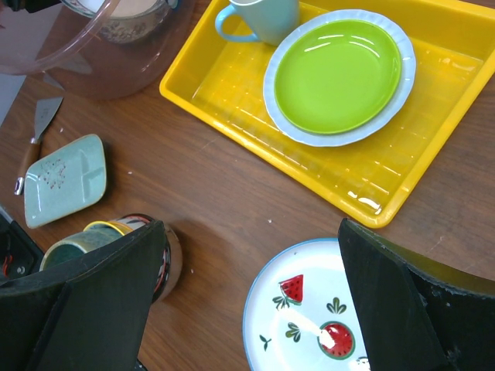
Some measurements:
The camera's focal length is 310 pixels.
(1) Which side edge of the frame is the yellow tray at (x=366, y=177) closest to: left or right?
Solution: right
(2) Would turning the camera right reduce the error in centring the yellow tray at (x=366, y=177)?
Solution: yes
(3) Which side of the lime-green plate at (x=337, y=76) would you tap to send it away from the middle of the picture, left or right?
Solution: left
